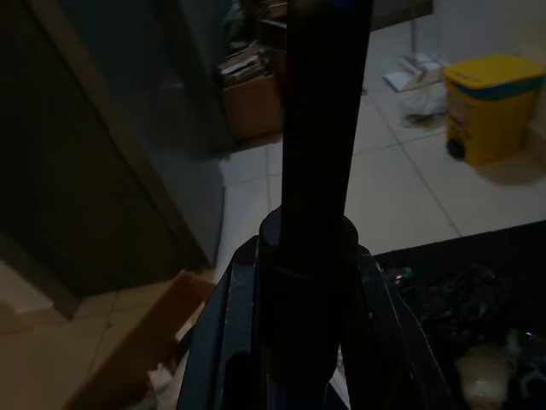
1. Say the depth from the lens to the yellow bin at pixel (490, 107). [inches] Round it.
34
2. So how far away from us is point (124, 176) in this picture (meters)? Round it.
0.74
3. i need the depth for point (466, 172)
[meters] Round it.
0.97
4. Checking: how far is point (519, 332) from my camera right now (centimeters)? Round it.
58
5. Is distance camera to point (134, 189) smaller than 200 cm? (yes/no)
yes
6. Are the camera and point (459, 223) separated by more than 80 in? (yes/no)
no
